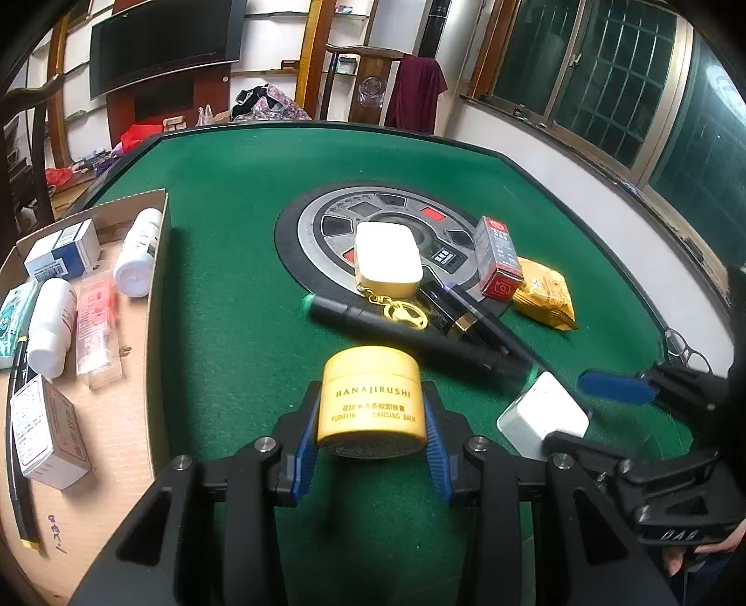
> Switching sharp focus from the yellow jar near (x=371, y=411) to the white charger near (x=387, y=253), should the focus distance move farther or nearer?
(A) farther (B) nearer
(A) farther
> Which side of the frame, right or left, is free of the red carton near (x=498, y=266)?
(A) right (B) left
(B) left
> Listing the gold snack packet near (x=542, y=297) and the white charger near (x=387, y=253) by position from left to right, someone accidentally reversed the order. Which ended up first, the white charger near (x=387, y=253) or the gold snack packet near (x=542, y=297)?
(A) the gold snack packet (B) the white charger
(A) the gold snack packet
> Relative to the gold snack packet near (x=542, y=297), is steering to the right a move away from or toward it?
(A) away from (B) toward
(B) toward
